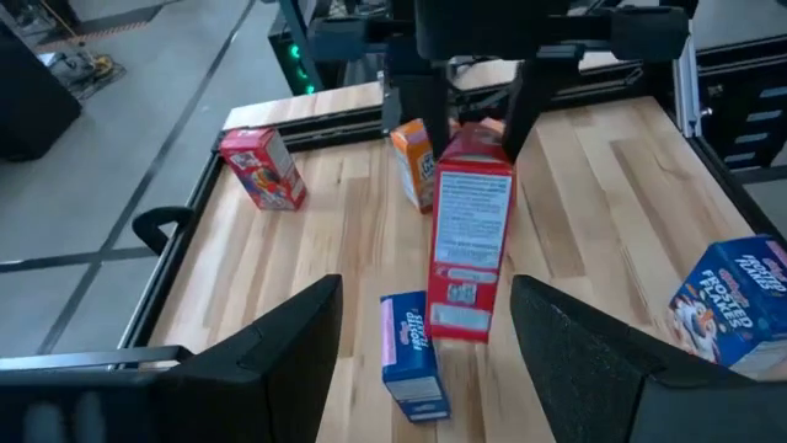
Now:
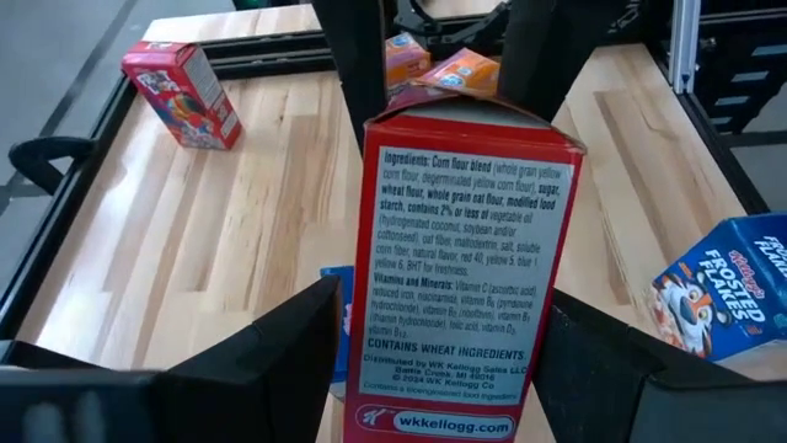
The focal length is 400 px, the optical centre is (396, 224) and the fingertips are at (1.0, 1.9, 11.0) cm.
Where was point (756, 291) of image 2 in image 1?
[743, 301]
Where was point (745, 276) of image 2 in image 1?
[733, 289]
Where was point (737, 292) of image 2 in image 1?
[730, 304]
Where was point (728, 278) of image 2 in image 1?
[722, 293]
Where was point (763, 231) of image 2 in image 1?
[741, 251]
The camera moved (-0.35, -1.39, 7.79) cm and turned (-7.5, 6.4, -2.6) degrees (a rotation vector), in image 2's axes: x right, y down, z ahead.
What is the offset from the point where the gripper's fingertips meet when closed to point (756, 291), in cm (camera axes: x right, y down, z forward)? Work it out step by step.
Match in image 1: (743, 301)
Lens distortion: small
Corrected for the turn = (743, 301) rotated by (7.5, -6.4, 2.6) degrees = (664, 257)
Shift in x = 664 - 756 = -92 px
Pixels from centre = 664 - 396 = 268 px
Depth = (focal length · move right - pixels from centre · move ahead) / shift = (400 · (-0.35) - 268 · 7.79) / (-92) = (-140 - 2087.72) / (-92) = -2227.72 / (-92) = 24.2 cm
Right of the camera ≈ 22.2 cm
Down from the camera ≈ 4.1 cm
From the fingertips = (right, down, depth) - fingertips = (22.2, 4.1, 24.2) - (1.0, 1.9, 11.0) = (21.2, 2.2, 13.2) cm
If I closed now, would that point be between the fingertips? no
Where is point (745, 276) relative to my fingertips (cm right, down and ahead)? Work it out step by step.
Match in image 1: (733, 289)
Lens distortion: small
Corrected for the turn = (733, 289) rotated by (7.5, -6.4, 2.6) degrees = (657, 246)
Shift in x = 657 - 745 = -88 px
Pixels from centre = 657 - 396 = 261 px
Depth = (focal length · move right - pixels from centre · move ahead) / shift = (400 · (-0.35) - 261 · 7.79) / (-88) = (-140 - 2033.19) / (-88) = -2173.19 / (-88) = 24.7 cm
Right of the camera ≈ 21.9 cm
Down from the camera ≈ 3.2 cm
From the fingertips = (right, down, depth) - fingertips = (21.9, 3.2, 24.7) - (1.0, 1.9, 11.0) = (20.9, 1.3, 13.7) cm
If I closed now, would that point be between the fingertips? no
